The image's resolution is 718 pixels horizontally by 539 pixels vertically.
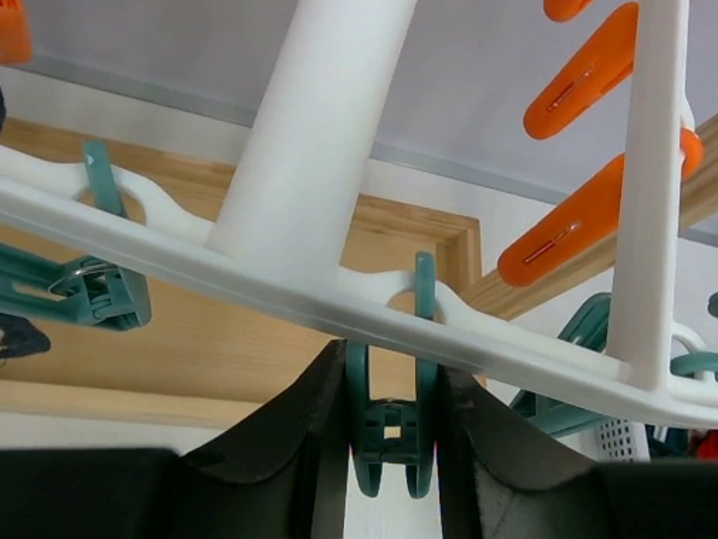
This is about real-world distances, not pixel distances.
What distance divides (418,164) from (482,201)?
9.2 centimetres

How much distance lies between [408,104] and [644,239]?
0.54 m

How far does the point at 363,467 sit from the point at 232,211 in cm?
7.0

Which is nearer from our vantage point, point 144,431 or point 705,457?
point 144,431

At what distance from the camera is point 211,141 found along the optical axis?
1.968ft

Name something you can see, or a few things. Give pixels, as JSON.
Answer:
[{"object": "hanger", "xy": [208, 272]}, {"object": "teal clip", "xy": [387, 440]}]

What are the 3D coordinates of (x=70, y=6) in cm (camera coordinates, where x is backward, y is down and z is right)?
(-52.8, -24.3, -26.6)

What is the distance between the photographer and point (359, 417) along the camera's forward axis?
12.6 cm

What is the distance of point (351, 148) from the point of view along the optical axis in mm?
102

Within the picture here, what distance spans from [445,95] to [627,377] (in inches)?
21.29

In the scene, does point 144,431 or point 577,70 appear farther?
point 144,431

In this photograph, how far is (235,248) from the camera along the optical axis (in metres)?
0.09

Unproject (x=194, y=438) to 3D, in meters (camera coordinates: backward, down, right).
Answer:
(-0.479, 0.146, -0.141)

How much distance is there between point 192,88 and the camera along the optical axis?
61.7cm

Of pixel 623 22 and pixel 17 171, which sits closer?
pixel 17 171

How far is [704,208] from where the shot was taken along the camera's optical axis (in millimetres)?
300

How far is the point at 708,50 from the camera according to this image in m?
0.52

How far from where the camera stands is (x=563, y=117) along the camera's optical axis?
7.98 inches
